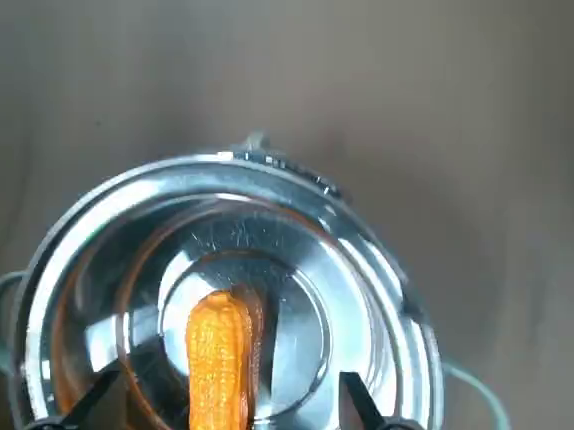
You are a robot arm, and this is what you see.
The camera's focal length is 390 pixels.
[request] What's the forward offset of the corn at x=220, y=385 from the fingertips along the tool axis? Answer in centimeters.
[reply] 9.4
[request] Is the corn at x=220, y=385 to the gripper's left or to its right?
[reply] left
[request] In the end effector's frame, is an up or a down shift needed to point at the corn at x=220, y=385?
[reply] down
